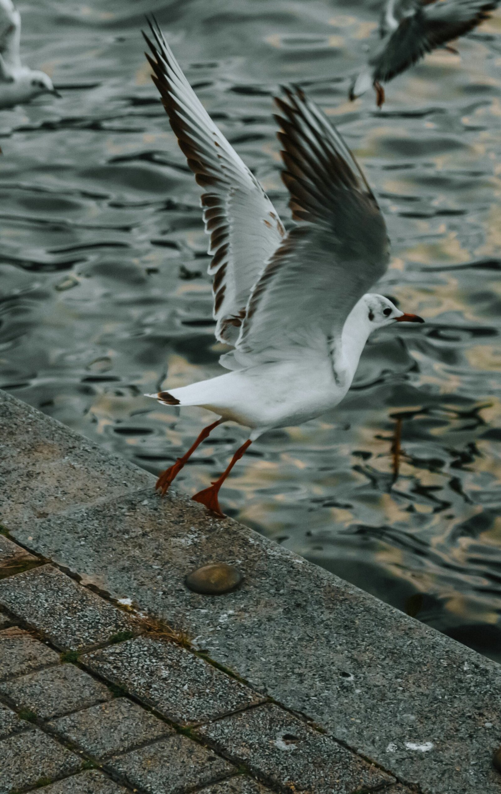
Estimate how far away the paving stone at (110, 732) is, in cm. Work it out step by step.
Endpoints: (49, 723), (170, 731)
True span ≈ 35.4 cm
Apparent span = √((170 − 49)² + (731 − 723)²) = 121 px
Focal length ≈ 1190 px
Depth = focal length × true span ÷ apparent span = 1190 × 35.4 ÷ 121 = 348.1 cm
